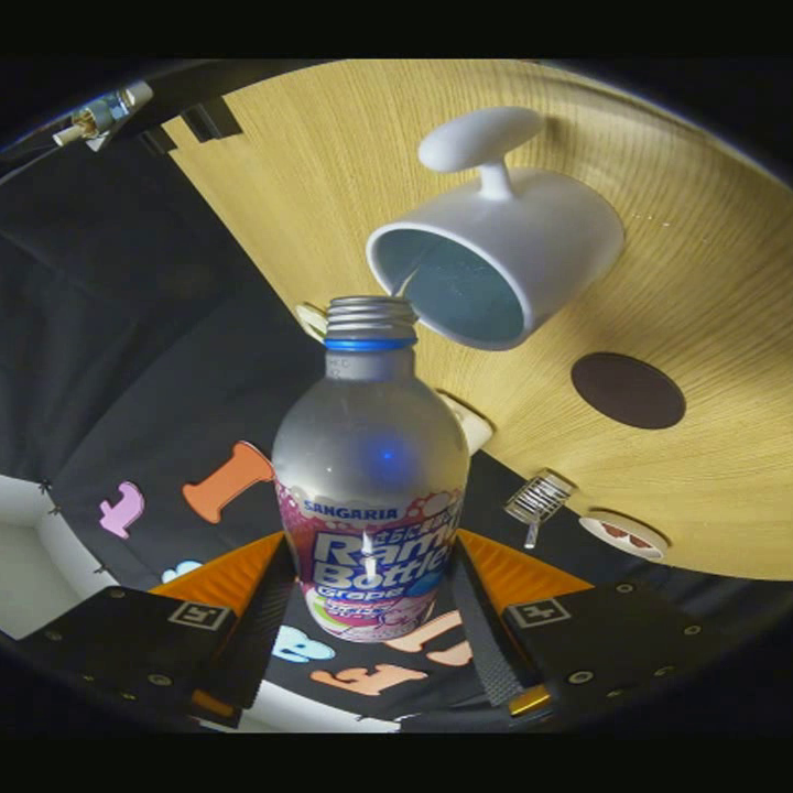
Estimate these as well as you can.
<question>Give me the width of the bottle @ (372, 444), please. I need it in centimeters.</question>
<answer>Approximately 5.7 cm.</answer>
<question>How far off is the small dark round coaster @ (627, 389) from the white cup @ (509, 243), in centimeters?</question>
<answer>Roughly 16.5 cm in a straight line.</answer>
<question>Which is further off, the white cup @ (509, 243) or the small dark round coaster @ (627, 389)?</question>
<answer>The small dark round coaster, it's more distant.</answer>
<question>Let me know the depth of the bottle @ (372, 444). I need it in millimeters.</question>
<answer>92 mm or so.</answer>
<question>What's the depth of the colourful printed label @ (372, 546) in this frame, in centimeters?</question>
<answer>Roughly 9.7 cm from the viewpoint.</answer>
